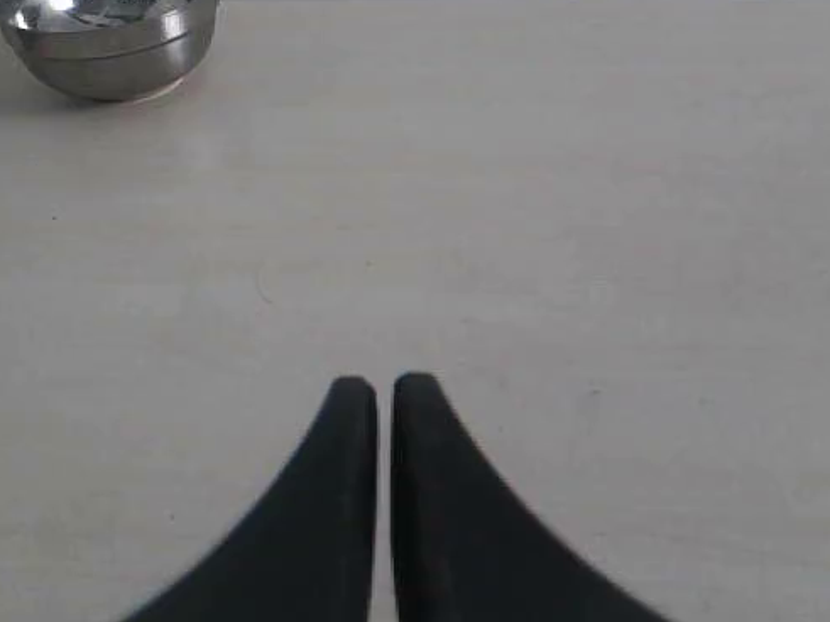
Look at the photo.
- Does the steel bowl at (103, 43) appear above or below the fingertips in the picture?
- above
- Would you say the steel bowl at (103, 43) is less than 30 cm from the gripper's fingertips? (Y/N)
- N
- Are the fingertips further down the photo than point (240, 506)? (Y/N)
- N
